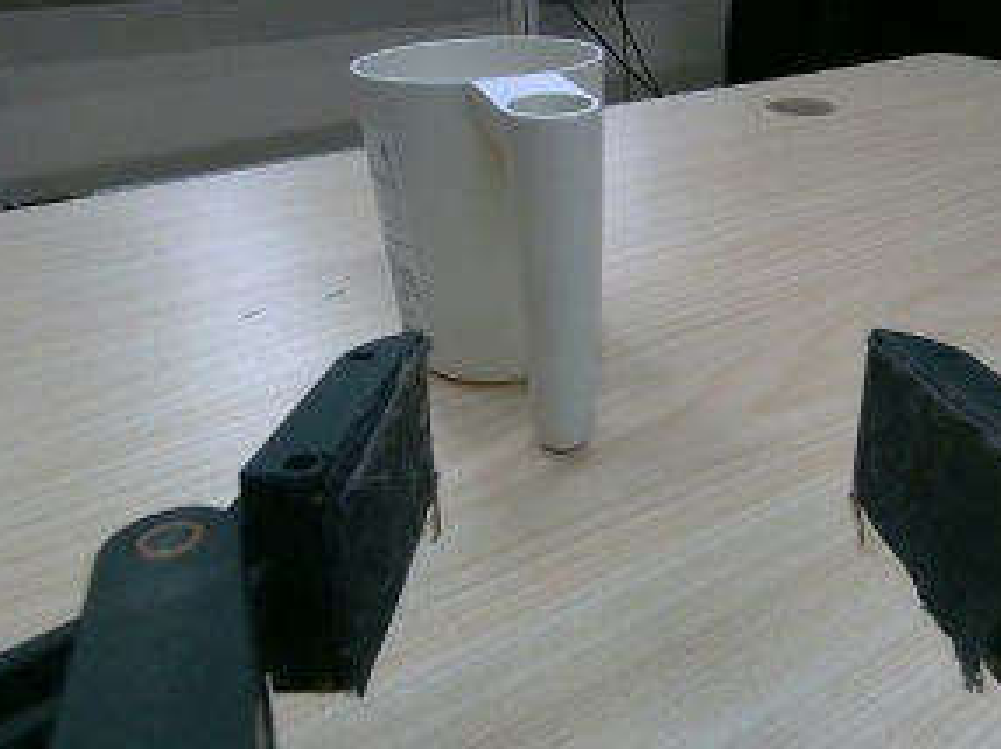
| the mug size along longest axis | 118 millimetres. |
| the mug depth value | 199 millimetres. |
